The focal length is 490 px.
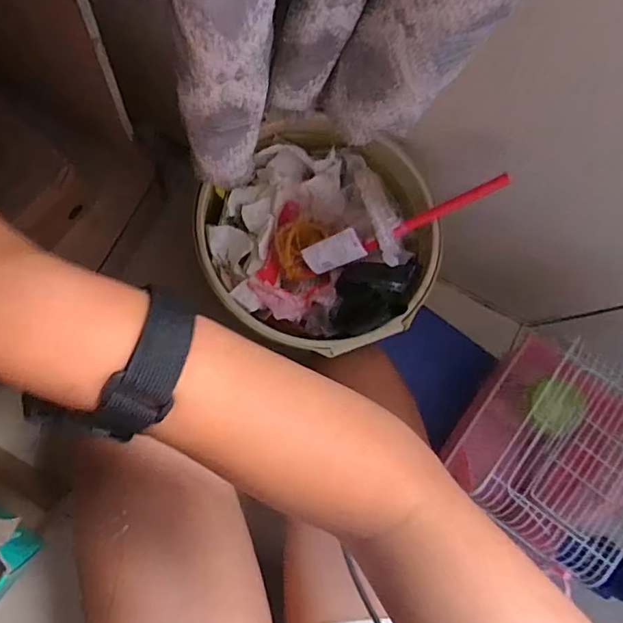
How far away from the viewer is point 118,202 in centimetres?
62.8

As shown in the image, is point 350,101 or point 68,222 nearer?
point 350,101

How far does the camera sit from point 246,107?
0.211 m

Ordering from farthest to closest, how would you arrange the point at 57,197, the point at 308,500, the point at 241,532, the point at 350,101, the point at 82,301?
the point at 57,197
the point at 241,532
the point at 350,101
the point at 308,500
the point at 82,301

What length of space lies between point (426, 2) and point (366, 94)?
6.7 cm

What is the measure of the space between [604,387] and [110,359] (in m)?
0.558

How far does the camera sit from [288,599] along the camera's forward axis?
50.7cm

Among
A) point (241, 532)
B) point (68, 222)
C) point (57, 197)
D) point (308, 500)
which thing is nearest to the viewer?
point (308, 500)

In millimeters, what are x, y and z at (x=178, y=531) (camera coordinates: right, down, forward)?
(-124, 204, 430)

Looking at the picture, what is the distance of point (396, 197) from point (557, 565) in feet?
1.452

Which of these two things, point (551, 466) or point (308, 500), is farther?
point (551, 466)

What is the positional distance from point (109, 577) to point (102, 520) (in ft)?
0.167

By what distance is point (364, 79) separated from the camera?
0.253m

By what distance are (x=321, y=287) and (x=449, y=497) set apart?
34.4cm

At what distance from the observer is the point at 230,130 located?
22.4 cm

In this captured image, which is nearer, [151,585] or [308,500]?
[308,500]

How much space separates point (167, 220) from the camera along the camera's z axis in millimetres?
743

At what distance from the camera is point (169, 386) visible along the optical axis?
0.190 meters

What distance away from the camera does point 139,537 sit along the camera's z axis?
16.71 inches

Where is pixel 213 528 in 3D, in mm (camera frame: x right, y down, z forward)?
(-96, 208, 449)

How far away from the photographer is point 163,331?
18.9cm

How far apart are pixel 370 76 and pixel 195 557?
41.0 cm

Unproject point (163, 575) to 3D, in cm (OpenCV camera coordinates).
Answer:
(-13.5, 23.9, 41.7)
